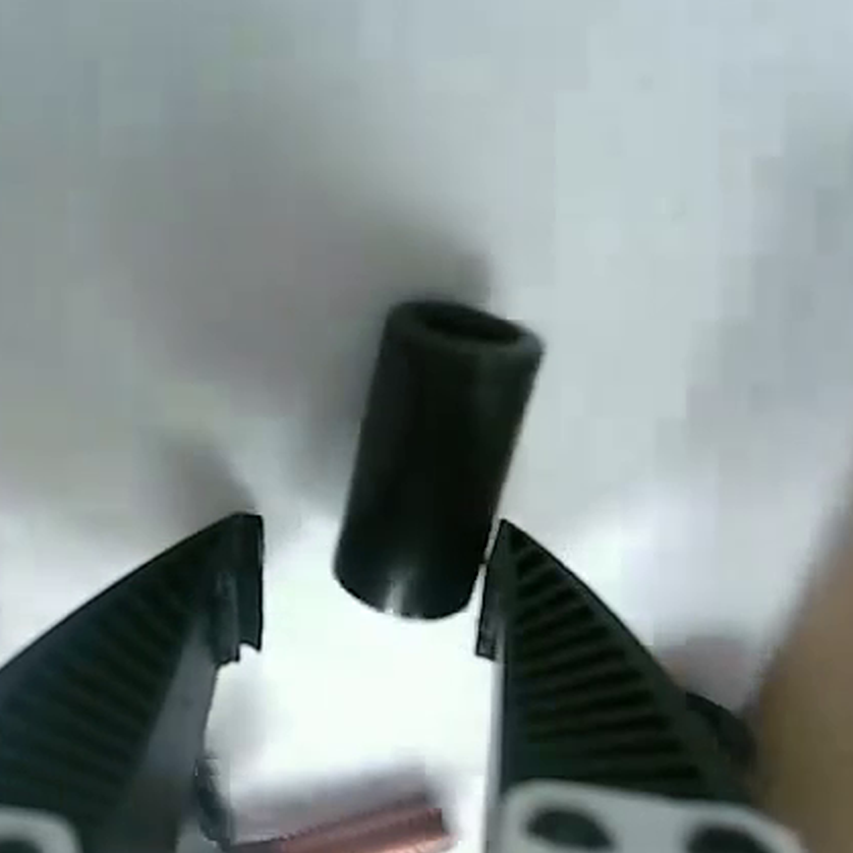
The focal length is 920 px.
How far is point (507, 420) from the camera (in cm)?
10.4
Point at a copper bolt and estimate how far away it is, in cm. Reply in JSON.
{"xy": [316, 845], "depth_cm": 13.5}
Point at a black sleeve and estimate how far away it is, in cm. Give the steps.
Location: (436, 450)
Endpoints: (386, 611), (472, 307)
Span in the image = sqrt((472 - 386)**2 + (611 - 307)**2) = 316 px
Physical span ~ 3.8 cm
Depth = focal length * physical span / span in the image = 920 * 3.8 / 316 = 11.1 cm
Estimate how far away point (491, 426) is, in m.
0.103
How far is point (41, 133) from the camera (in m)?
0.097
